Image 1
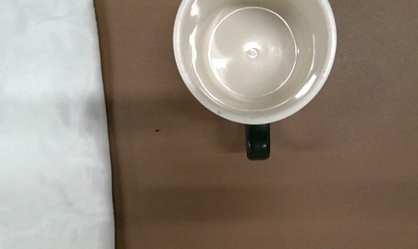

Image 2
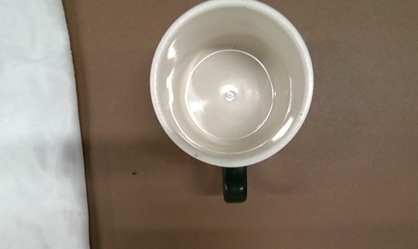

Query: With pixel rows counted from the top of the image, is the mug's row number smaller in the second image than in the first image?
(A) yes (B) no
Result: B
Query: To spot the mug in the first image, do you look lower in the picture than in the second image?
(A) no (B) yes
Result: A
